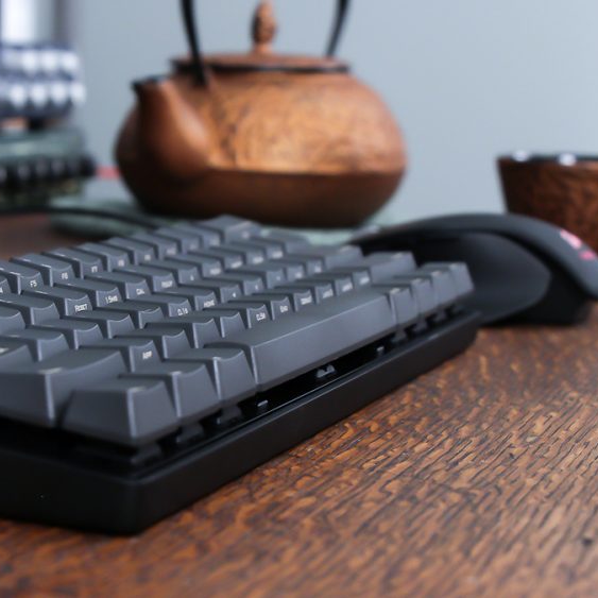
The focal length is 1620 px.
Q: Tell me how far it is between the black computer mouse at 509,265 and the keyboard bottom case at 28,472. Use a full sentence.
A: The keyboard bottom case at 28,472 lies at a distance from the black computer mouse at 509,265 of about 288 millimeters.
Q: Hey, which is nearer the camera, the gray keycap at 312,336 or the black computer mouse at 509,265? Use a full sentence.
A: The nearer to the camera, of the gray keycap at 312,336 and the black computer mouse at 509,265, is the gray keycap.
